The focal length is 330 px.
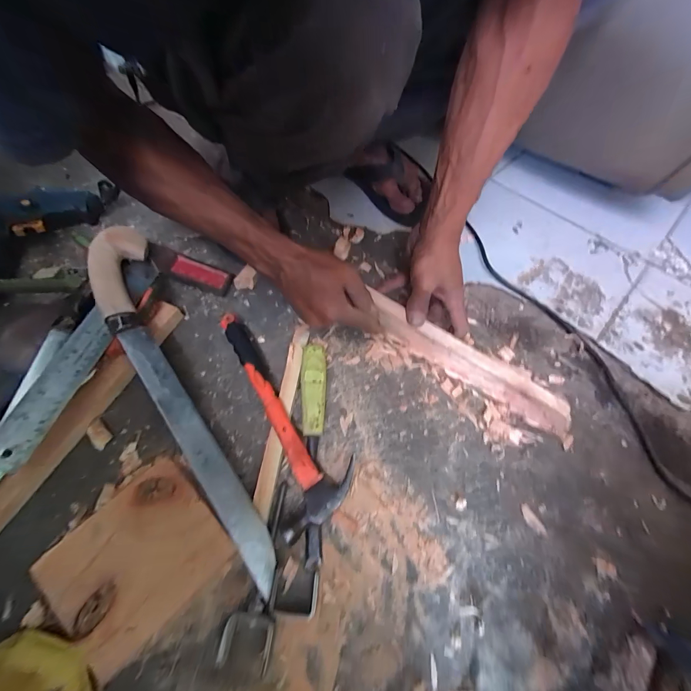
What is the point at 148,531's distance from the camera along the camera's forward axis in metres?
0.306

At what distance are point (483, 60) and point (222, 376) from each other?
0.424m

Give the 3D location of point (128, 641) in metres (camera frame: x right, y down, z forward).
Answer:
(-0.180, 0.246, 0.273)

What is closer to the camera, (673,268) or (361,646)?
(361,646)

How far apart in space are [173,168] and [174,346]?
0.698ft

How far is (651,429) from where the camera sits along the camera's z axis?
15.75 inches

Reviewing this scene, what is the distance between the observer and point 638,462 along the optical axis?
38.6 cm

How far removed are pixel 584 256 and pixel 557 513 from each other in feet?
1.326

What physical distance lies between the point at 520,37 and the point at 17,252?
26.02 inches

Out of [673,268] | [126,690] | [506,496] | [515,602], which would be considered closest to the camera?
[126,690]

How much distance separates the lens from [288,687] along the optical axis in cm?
27.5

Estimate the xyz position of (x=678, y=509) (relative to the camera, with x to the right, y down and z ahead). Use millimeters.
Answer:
(367, 181, 363)

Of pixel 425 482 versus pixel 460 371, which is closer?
pixel 425 482

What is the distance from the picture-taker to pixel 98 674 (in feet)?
0.857

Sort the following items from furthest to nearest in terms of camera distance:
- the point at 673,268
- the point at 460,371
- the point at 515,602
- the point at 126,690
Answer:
the point at 673,268 > the point at 460,371 > the point at 515,602 > the point at 126,690

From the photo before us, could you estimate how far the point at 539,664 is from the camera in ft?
0.953

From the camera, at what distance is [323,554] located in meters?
0.324

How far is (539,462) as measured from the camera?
0.381 metres

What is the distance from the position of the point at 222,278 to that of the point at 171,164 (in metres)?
0.178

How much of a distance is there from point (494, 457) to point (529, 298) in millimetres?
247

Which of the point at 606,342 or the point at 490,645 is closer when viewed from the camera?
the point at 490,645

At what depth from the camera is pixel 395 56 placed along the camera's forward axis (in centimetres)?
21.4

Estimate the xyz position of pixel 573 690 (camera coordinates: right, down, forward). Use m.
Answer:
(0.197, 0.297, 0.284)
